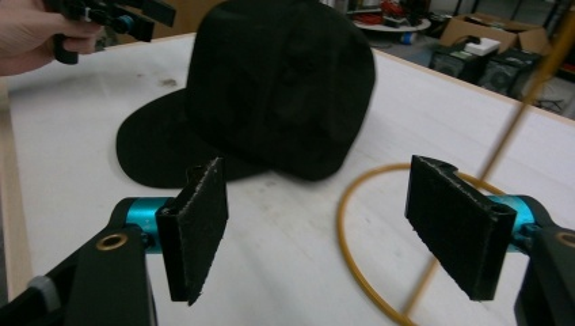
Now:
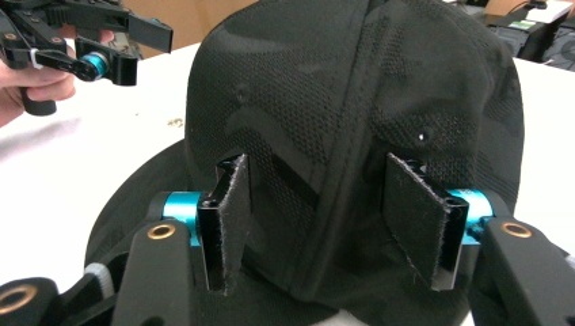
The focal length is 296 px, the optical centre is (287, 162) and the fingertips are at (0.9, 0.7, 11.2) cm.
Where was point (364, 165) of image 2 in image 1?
[280, 73]
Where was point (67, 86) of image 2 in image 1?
[91, 43]
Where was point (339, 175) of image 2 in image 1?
[267, 77]
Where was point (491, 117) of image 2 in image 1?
[348, 65]
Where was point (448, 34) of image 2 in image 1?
[324, 20]
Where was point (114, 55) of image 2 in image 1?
[139, 18]
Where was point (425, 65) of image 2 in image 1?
[312, 32]
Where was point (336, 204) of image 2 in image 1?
[265, 91]
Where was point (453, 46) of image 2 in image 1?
[326, 26]
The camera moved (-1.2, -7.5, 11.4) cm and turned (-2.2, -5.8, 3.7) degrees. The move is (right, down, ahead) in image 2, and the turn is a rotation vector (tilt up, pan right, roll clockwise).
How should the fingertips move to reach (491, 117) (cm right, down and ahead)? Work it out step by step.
Same point in image 1: (348, 65)
Lens distortion: small
Corrected for the turn = (348, 65) rotated by (2.2, 5.8, -3.7) degrees = (374, 45)
Disparity in x = 374 − 491 = -117 px
Pixels from centre = 374 − 287 = 87 px
Depth = (focal length × move right − pixels from centre × move ahead) / disparity = (296 × (-1.2) − 87 × 11.4) / (-117) = (-355.2 − 991.8) / (-117) = -1347 / (-117) = 11.5 cm
Right of the camera = (x − centre x) × depth / focal length = (491 − 287) × 11.5 / 296 = 7.9 cm
Down from the camera = (y − centre y) × depth / focal length = (117 − 162) × 11.5 / 296 = -1.7 cm
From the fingertips = (right, down, depth) − fingertips = (7.9, -1.7, 11.5) − (0.9, 0.7, 11.2) = (7.0, -2.4, 0.3) cm
Would the fingertips close on that exact spot? no
